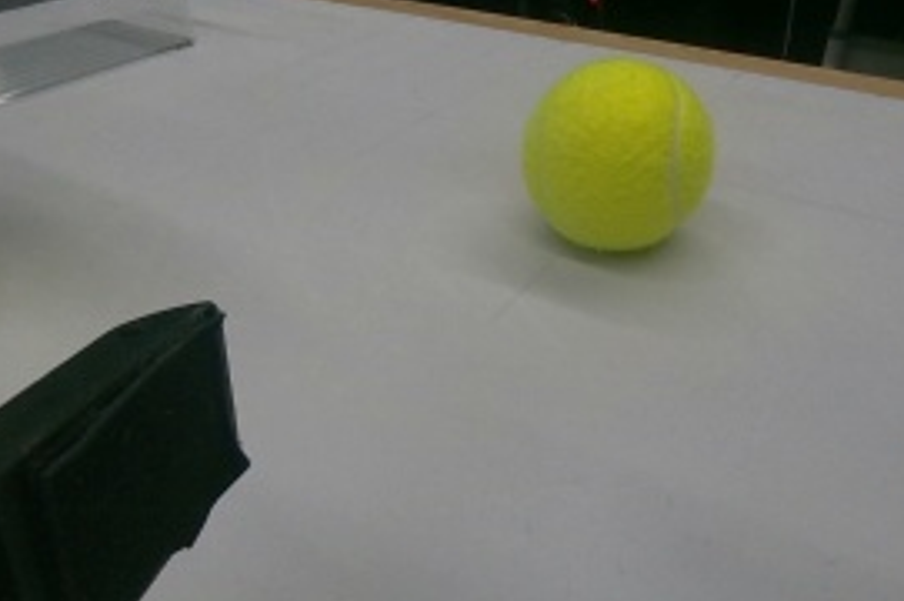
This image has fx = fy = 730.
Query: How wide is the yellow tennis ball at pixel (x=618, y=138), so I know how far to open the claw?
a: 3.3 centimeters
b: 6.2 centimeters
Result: b
